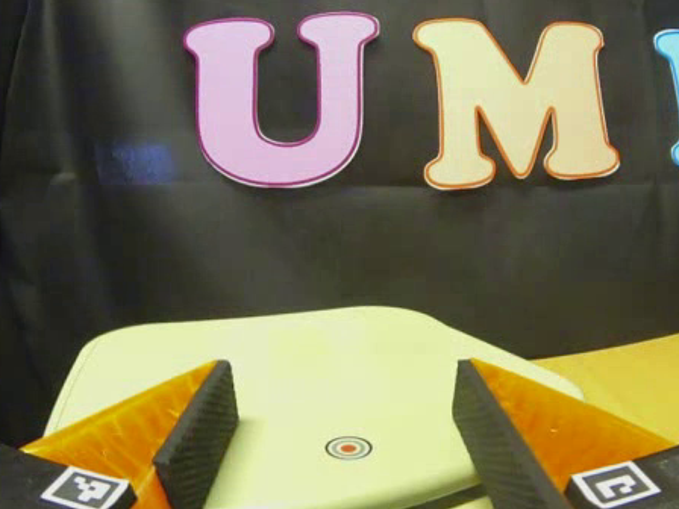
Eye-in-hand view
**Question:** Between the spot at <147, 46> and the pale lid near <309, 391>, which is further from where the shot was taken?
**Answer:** The spot at <147, 46>.

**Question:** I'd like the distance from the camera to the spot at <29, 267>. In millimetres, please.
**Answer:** 717 millimetres.

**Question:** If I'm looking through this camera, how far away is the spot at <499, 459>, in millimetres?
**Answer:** 108 millimetres.

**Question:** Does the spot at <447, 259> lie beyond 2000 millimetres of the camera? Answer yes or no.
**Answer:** No.

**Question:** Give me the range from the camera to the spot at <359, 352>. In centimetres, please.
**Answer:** 22.2 centimetres.

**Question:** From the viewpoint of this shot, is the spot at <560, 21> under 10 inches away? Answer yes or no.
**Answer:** No.

